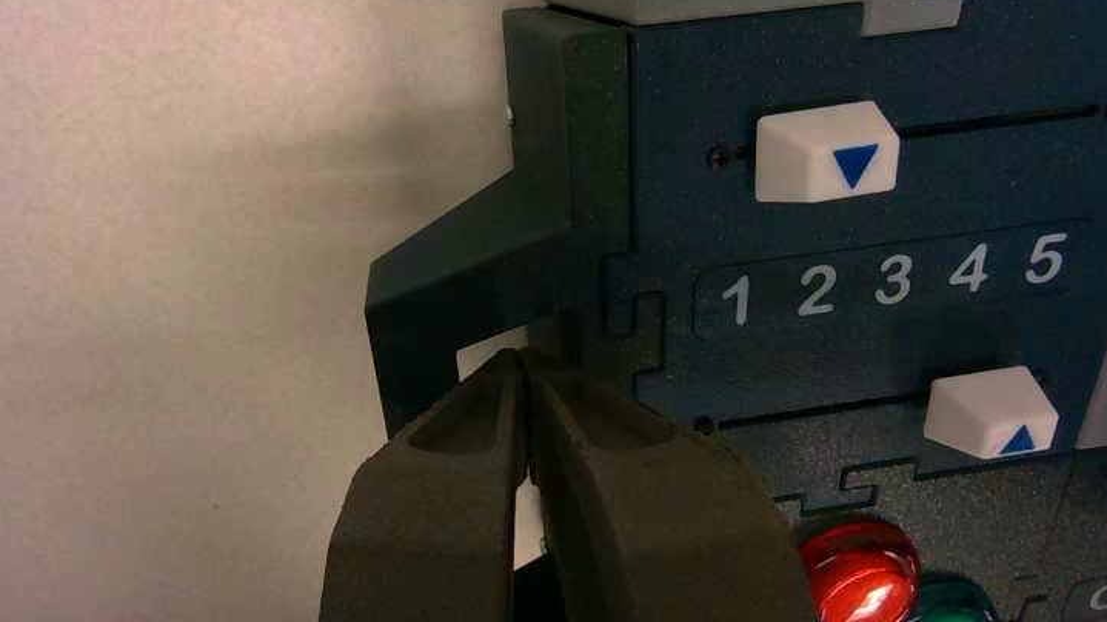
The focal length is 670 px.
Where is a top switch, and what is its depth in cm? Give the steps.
Location: (826, 148)
Endpoints: (819, 107), (832, 199)
Span in the image = √((832 − 819)² + (199 − 107)²) = 93 px
Physical span ≈ 1.3 cm
Distance = focal length × physical span ÷ span in the image = 670 × 1.3 ÷ 93 = 9.4 cm
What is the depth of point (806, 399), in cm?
11.9
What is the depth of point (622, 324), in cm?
10.8
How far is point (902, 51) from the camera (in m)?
0.09
